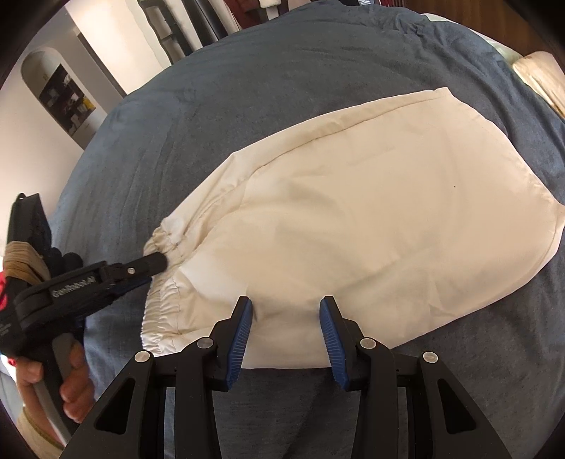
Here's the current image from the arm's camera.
Of the grey bed cover located at [282, 70] and the surface at [440, 131], the camera is farther from the grey bed cover located at [282, 70].
The distance from the camera to the surface at [266, 404] is 4.3 in.
Of the two, the surface at [163, 381] and the surface at [453, 210], the farther is the surface at [453, 210].
The 3D distance between the grey bed cover located at [282, 70] and the surface at [453, 210] comes to 14.0 in.
As the crow flies, the surface at [219, 332] to the surface at [267, 60] is 19.8 in.
